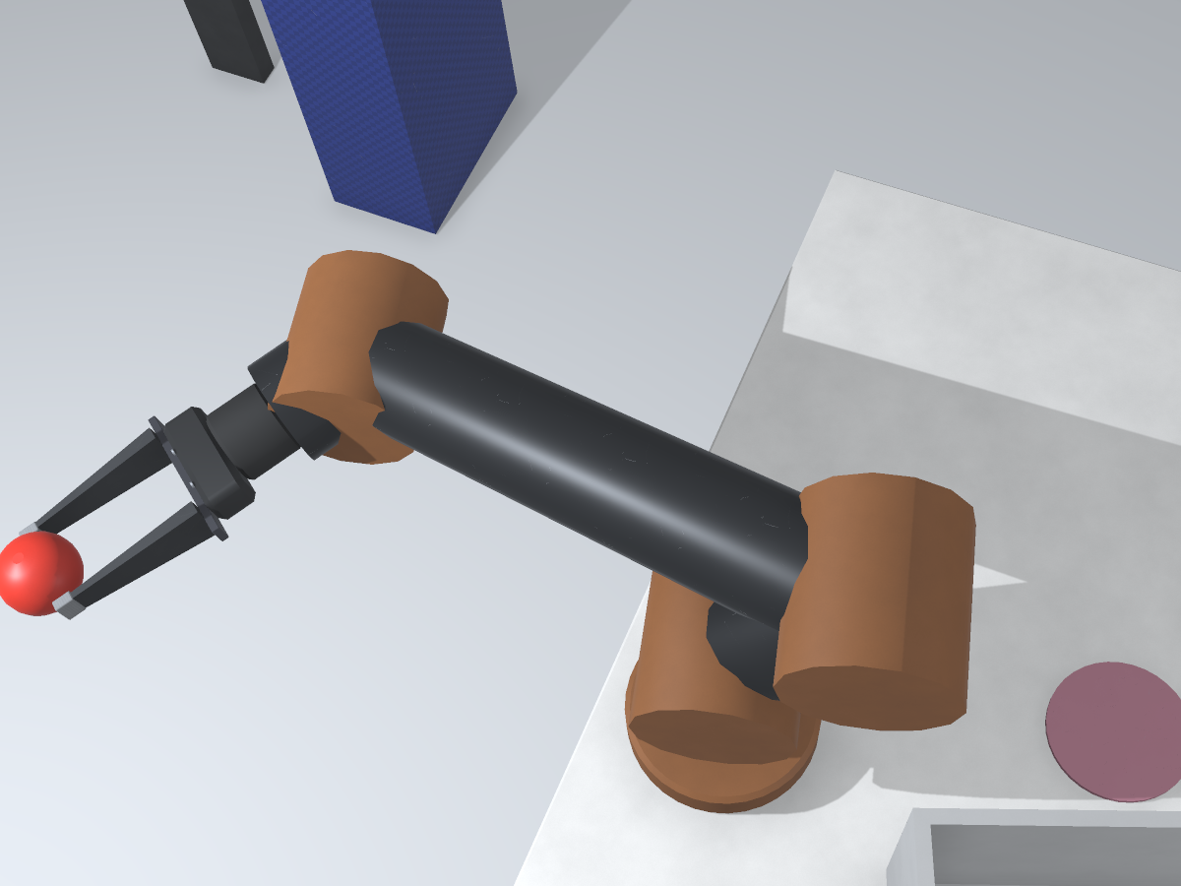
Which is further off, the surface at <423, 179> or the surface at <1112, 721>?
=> the surface at <423, 179>
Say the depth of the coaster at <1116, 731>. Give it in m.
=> 1.10 meters
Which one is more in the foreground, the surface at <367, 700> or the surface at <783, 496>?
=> the surface at <783, 496>
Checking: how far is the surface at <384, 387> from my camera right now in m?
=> 1.05 meters
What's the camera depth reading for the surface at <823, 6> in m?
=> 2.37 meters
